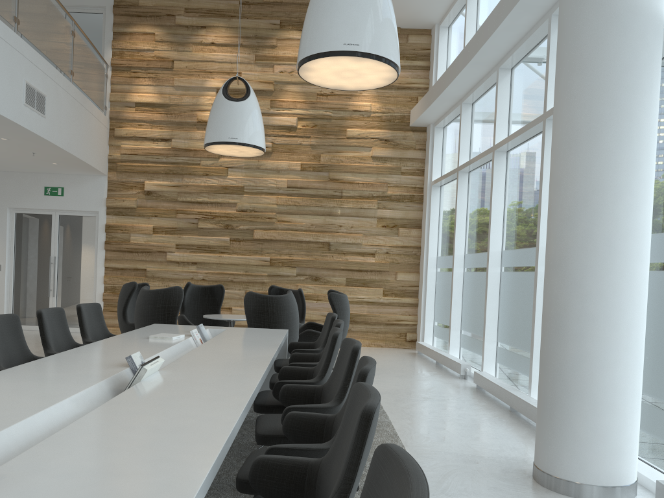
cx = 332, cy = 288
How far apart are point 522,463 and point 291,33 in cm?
938

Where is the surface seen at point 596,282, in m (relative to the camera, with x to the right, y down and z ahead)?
(1.70, -0.04, 3.69)

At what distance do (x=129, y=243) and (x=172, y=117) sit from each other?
102 inches

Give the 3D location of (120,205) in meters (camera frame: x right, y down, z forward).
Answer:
(-4.11, -1.61, 11.16)

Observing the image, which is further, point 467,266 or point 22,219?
point 22,219

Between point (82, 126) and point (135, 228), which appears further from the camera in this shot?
point (135, 228)

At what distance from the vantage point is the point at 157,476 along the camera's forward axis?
5.81 feet

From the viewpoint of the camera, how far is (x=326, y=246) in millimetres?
11157

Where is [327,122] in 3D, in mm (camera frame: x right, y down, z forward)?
(-94, -3200, 11086)

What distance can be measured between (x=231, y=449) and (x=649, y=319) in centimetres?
332

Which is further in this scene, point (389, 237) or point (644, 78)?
point (389, 237)

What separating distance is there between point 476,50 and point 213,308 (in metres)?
5.64

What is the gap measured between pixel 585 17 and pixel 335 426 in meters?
3.07

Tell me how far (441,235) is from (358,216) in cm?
165

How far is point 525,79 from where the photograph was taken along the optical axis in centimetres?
713

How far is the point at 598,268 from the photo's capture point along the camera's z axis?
3686 mm

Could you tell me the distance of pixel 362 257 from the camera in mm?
11132

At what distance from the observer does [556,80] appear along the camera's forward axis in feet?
13.1

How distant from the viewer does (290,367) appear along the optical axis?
464cm

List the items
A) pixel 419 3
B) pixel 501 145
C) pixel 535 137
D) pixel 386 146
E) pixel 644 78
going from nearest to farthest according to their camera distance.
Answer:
pixel 644 78, pixel 535 137, pixel 501 145, pixel 419 3, pixel 386 146

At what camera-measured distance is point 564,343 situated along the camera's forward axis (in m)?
3.82

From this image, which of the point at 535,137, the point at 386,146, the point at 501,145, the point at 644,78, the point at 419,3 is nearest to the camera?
the point at 644,78

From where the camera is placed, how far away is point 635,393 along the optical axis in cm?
375
